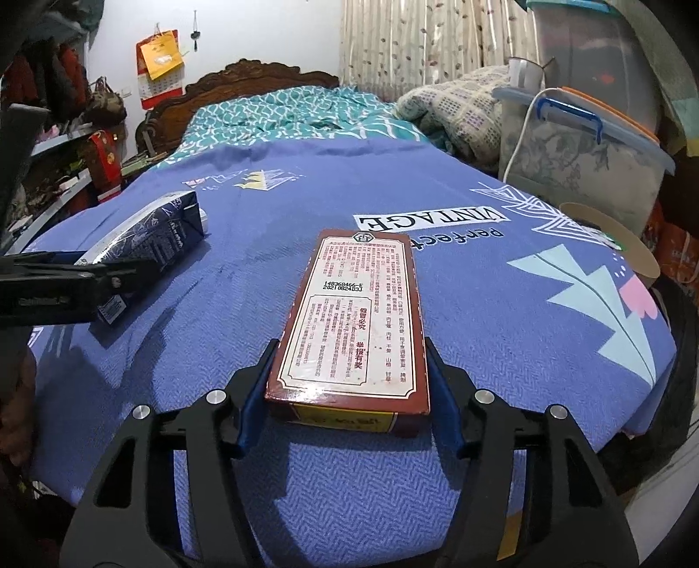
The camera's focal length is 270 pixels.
how far apart the surface at (228, 223) and the surface at (427, 194)
a: 35.8 cm
b: 22.4 cm
b
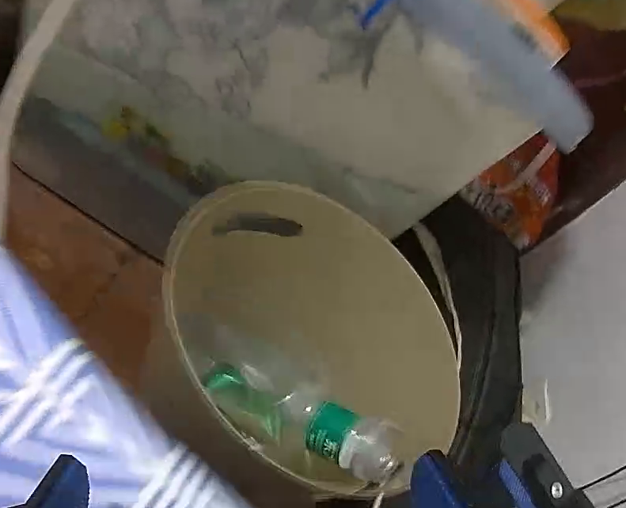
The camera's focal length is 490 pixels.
how far apart the surface at (605, 213) and the surface at (90, 285)
a: 102.7 cm
b: 157.2 cm
a
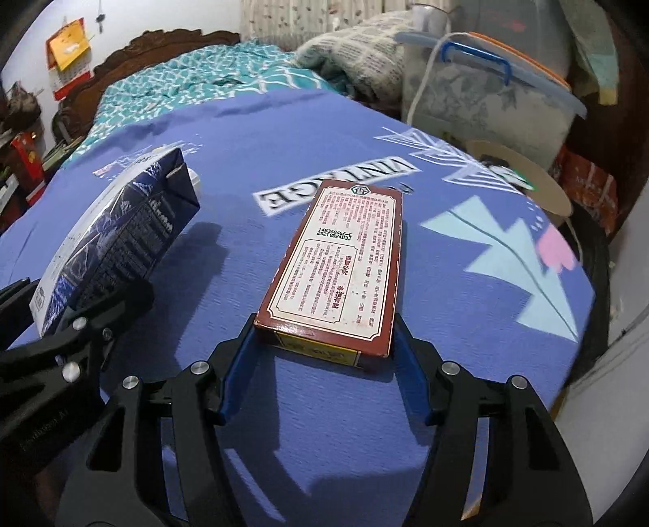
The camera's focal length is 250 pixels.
how far apart the surface at (243, 275) and the surface at (217, 140)
a: 26.4 cm
b: 13.1 cm
a
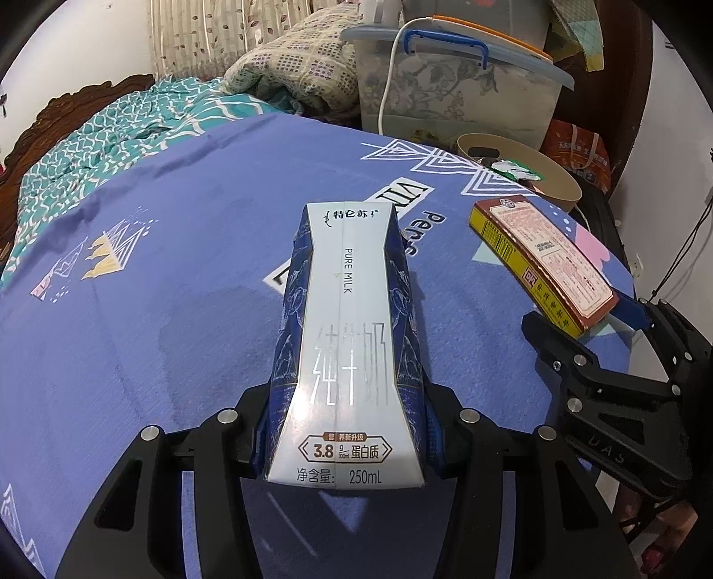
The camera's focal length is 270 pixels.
how far apart the surface at (251, 471) and the surface at (400, 261)
a: 9.1 cm
b: 4.5 cm
a
